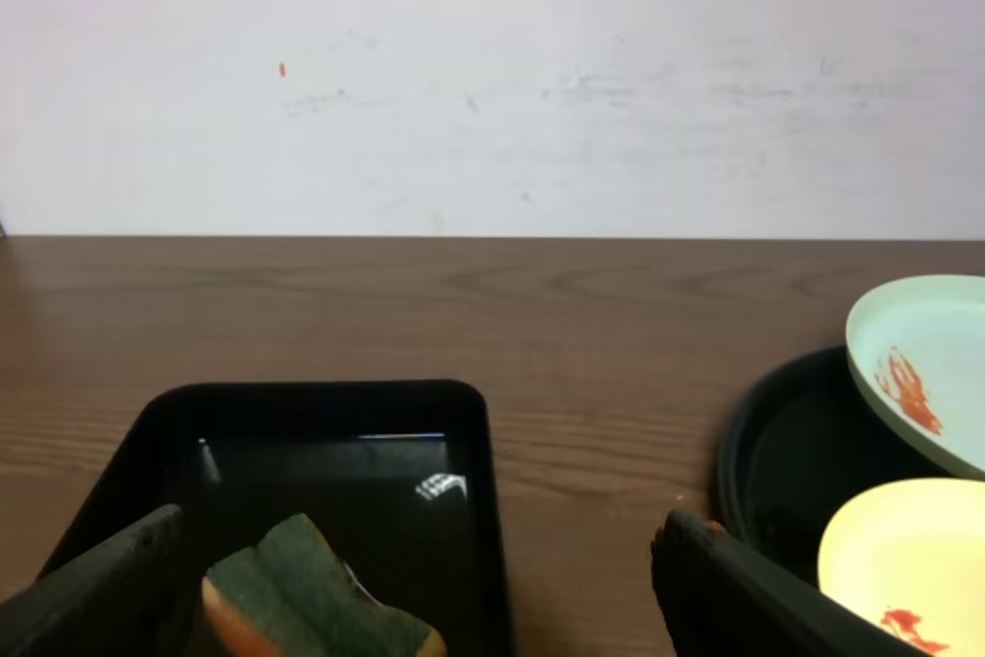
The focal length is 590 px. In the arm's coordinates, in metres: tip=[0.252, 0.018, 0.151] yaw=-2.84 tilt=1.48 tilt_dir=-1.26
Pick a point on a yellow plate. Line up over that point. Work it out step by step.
Yellow plate: pixel (914, 539)
Where the gripper would land: below the image
Offset right in the image ≈ 0.221 m
Offset up in the image ≈ 0.117 m
Image right, in the arm's axes = (cos(yaw), sin(yaw)) = (cos(-2.84), sin(-2.84)) = (-0.955, -0.297)
Image up, in the arm's axes = (-sin(yaw), cos(yaw)) = (0.297, -0.955)
Move = offset right × image right + offset up × image up = 0.221 × (-0.955, -0.297) + 0.117 × (0.297, -0.955) = (-0.176, -0.177) m
Goal = tip + move = (0.252, 0.018) + (-0.176, -0.177) = (0.076, -0.159) m
Distance to move = √((-0.176)² + (-0.177)²) = 0.250 m
Lined up before the move (within 0.02 m)? 0.250 ≥ 0.02, so no
